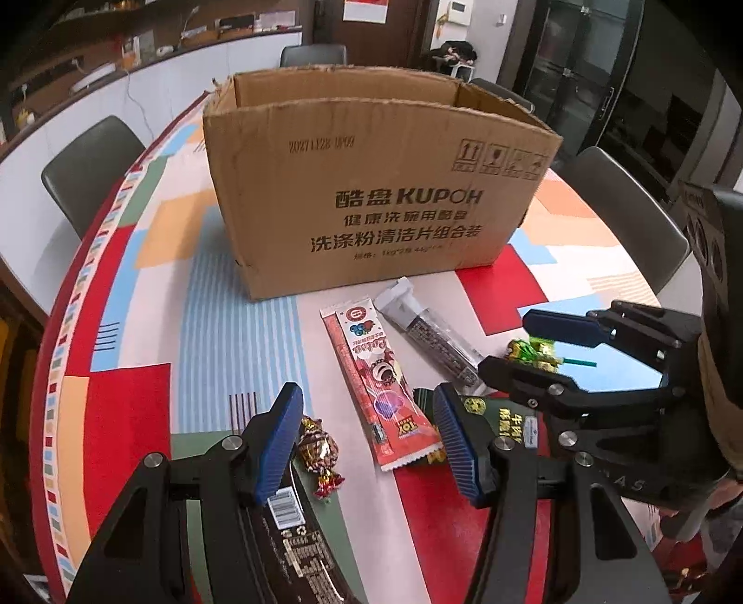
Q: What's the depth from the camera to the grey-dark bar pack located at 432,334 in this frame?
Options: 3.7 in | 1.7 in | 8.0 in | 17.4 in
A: 8.0 in
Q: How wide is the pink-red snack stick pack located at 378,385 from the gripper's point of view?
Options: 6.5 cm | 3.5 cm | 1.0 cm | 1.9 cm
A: 3.5 cm
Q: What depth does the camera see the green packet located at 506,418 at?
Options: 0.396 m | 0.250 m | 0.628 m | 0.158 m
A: 0.158 m
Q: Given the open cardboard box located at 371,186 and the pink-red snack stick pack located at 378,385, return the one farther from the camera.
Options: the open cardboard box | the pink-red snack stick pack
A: the pink-red snack stick pack
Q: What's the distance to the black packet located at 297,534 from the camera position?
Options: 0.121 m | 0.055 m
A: 0.121 m
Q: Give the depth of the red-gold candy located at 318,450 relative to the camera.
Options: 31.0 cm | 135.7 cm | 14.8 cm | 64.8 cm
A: 14.8 cm
